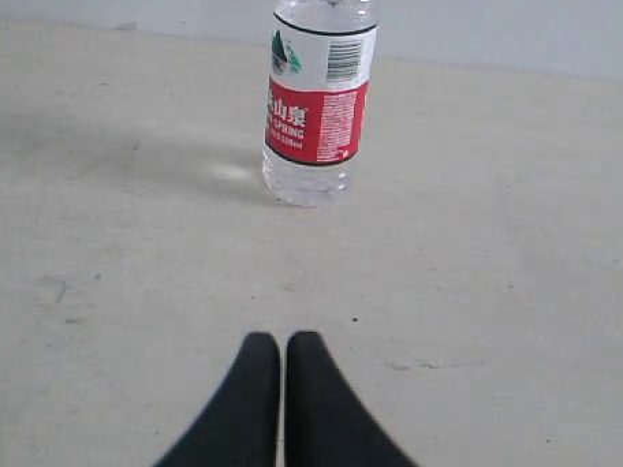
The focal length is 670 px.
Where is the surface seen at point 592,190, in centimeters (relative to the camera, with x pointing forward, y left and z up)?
(49.4, -20.2, 3.1)

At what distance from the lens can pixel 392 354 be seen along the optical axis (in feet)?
1.17

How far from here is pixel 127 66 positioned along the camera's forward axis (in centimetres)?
59.4

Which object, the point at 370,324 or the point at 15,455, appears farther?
the point at 370,324

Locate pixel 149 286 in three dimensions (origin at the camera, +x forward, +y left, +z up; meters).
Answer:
(0.380, 0.091, -0.030)

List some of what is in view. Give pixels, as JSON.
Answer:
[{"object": "water bottle", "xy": [324, 62]}]

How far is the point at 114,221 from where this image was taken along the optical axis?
1.381 feet

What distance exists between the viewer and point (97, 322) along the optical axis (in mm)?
355

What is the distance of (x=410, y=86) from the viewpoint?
0.60 metres

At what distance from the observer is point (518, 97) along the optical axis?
604 millimetres

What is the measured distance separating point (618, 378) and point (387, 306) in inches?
4.79

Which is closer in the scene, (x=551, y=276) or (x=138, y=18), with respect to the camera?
(x=551, y=276)

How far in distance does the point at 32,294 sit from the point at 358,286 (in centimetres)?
18.2

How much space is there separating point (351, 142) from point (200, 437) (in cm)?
35.6

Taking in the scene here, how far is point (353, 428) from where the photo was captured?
0.282 feet

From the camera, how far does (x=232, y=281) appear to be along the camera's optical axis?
1.270ft

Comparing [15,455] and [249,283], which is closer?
[15,455]

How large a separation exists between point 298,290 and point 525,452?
0.467 feet
